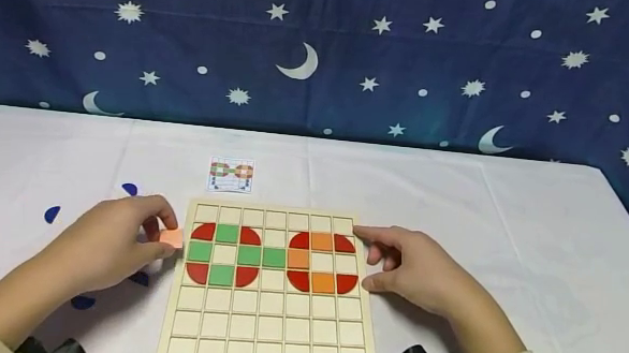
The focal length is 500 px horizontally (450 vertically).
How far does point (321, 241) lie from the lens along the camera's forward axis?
652 mm

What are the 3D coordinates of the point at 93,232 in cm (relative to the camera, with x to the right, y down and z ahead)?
(-21.0, 5.7, 48.5)

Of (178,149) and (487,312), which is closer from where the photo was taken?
(487,312)

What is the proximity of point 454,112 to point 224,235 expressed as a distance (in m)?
0.418

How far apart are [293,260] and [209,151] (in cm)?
22.1

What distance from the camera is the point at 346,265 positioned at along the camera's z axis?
2.085 ft

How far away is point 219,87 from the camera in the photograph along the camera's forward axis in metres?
0.729

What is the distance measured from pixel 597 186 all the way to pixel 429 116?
0.949 ft

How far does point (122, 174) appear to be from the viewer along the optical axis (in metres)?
0.672

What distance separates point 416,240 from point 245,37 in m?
0.363

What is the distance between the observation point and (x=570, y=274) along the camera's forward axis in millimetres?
686

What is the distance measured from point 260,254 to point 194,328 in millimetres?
115

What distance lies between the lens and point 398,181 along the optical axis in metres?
0.762

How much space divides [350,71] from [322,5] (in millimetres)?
128

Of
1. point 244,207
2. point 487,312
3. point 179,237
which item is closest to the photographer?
point 487,312

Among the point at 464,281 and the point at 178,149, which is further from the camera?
the point at 178,149

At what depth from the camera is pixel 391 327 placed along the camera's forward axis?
59.9 centimetres

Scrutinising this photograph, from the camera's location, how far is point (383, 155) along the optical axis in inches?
31.61

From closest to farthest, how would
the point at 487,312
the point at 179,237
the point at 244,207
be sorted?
the point at 487,312
the point at 179,237
the point at 244,207

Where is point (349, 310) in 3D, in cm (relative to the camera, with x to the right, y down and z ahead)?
(3.8, 16.3, 60.2)

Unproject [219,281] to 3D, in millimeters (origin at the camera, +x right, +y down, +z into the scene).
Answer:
(-108, 128, 594)

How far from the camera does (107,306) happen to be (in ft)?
1.853
